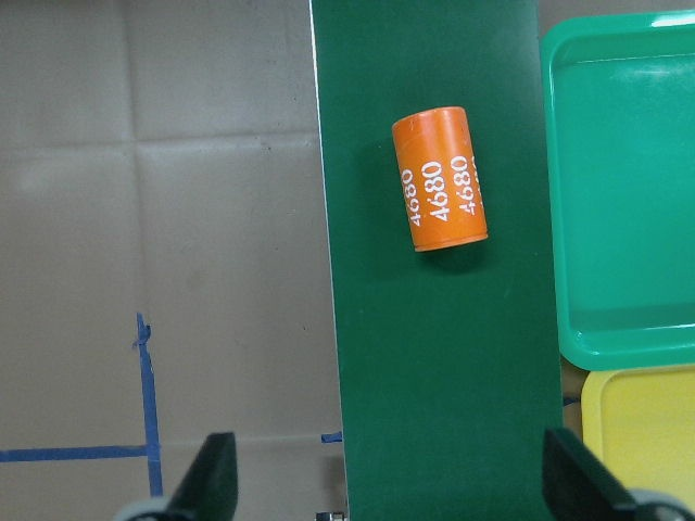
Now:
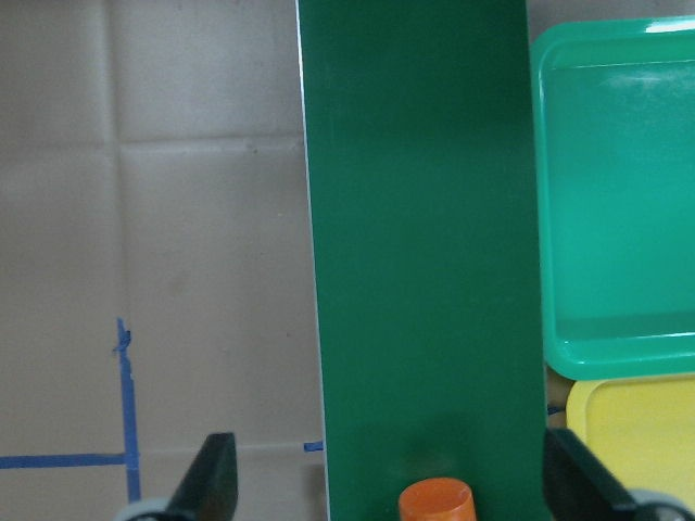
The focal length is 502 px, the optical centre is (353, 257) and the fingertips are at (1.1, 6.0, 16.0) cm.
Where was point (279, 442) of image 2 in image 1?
[297, 433]
